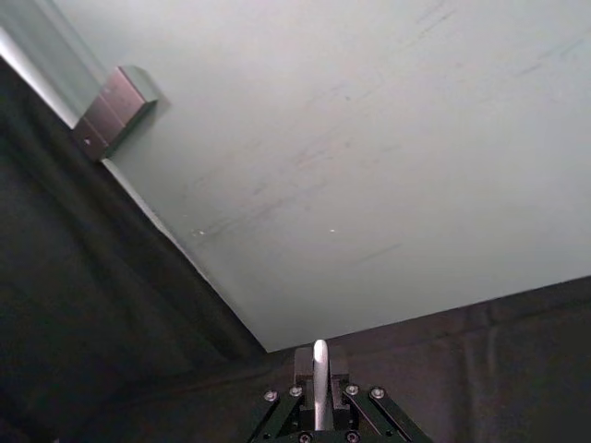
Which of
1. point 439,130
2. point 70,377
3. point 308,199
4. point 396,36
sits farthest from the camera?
point 70,377

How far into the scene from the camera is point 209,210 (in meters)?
0.882

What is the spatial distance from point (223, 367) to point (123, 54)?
659 mm

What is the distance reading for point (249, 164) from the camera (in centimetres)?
77.5

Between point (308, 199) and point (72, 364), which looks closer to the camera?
point (308, 199)

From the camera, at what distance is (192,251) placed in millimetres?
976

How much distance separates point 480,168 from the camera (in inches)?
23.95

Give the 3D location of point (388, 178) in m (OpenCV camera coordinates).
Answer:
(0.174, -0.081, 0.677)

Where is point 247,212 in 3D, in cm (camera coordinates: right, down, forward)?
(-10.8, -2.1, 84.0)

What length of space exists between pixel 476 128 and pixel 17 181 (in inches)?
37.68

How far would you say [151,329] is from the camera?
3.056 ft

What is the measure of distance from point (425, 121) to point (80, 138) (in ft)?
2.559

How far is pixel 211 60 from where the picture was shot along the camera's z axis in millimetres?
691

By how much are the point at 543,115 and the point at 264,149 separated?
0.480 meters

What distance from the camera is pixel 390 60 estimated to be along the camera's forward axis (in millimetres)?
581

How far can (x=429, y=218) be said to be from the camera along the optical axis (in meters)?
0.685

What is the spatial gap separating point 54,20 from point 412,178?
32.17 inches

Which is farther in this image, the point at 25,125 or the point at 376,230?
the point at 25,125

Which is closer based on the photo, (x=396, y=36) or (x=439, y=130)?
(x=396, y=36)

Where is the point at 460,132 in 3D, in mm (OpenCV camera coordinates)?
(271, -147, 593)

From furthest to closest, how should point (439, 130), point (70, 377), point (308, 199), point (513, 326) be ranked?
point (70, 377) > point (308, 199) > point (439, 130) > point (513, 326)

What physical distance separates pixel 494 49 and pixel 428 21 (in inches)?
4.05

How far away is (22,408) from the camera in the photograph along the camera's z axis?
0.752 metres
